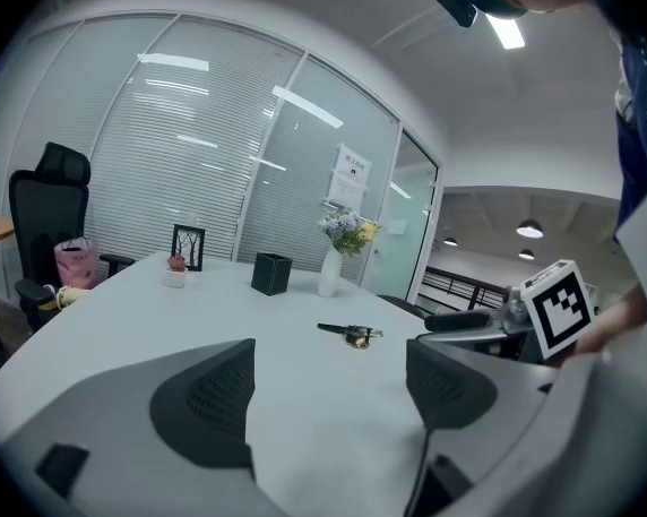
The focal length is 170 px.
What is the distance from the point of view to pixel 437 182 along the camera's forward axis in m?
1.895

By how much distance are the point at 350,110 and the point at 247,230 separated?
125.4 centimetres

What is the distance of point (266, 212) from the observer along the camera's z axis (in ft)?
3.396

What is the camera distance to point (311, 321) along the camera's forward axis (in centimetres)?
41.5

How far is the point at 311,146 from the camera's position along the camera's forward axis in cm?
107.6

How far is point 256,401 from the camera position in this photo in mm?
166

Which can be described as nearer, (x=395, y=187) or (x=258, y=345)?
(x=258, y=345)

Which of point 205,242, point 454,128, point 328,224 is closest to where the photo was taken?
point 328,224

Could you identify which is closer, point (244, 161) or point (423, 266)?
point (244, 161)

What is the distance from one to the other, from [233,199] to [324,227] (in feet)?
2.271

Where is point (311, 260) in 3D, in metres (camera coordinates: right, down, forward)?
(-0.088, 0.017, 1.258)

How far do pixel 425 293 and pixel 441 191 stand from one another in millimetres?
1672

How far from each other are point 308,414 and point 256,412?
0.062 m

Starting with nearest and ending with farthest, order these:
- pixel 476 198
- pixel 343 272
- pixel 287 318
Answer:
pixel 287 318
pixel 343 272
pixel 476 198

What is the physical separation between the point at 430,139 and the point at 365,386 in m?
2.560

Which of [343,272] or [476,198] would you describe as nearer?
[343,272]

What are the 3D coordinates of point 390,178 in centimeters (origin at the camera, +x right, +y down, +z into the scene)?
(62.4, -75.8, 144.8)

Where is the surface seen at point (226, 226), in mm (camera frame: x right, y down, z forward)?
(-575, -189, 938)

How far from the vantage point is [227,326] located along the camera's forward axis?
30.2 centimetres

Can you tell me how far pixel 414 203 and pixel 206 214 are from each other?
2073mm

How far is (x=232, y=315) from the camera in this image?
0.348m

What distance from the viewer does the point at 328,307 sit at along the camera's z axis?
0.537 meters

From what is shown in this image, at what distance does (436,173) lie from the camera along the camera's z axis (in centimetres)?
192.9
